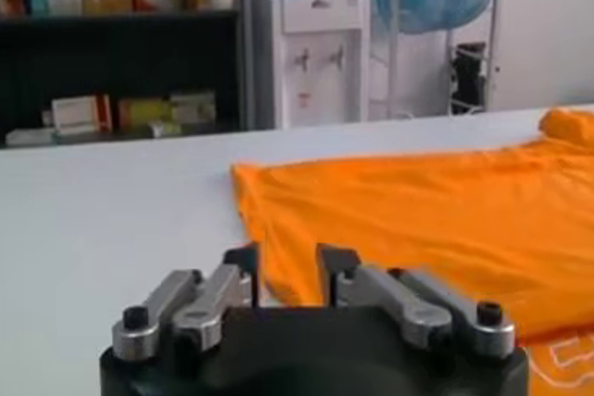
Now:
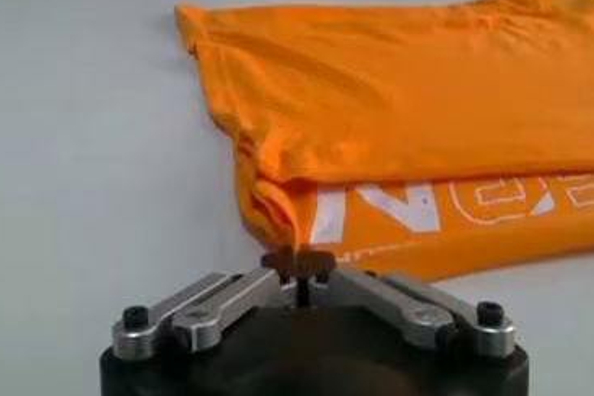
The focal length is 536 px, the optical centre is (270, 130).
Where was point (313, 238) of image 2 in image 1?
out of view
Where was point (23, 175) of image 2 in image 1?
out of view
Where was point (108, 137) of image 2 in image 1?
out of view
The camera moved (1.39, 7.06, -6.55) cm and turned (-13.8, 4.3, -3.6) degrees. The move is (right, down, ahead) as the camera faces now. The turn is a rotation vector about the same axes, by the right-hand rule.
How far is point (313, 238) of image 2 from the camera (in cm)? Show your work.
Same point in image 1: out of view, so can't triangulate
Depth by eye ~ 25.8 cm
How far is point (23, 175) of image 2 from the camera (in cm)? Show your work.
Same point in image 1: out of view, so can't triangulate
Depth by eye ~ 27.0 cm
